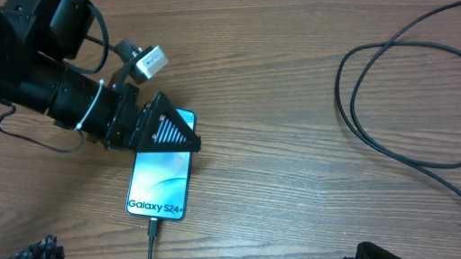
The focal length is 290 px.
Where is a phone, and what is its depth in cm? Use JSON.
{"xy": [162, 168], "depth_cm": 40.5}
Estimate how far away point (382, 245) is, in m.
0.341
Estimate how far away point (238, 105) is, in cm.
43.5
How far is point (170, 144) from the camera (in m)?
0.328
